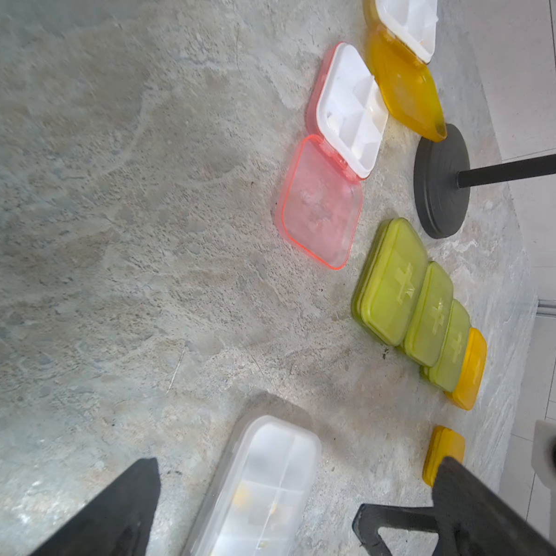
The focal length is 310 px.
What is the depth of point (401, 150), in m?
0.293
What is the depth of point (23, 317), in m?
0.119
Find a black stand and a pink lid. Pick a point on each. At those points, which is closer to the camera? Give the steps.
Black stand: pixel (445, 178), depth ~ 32.1 cm
Pink lid: pixel (319, 203), depth ~ 22.2 cm
Compare the depths: 22.2 < 32.1
Answer: pink lid
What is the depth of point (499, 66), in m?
0.416
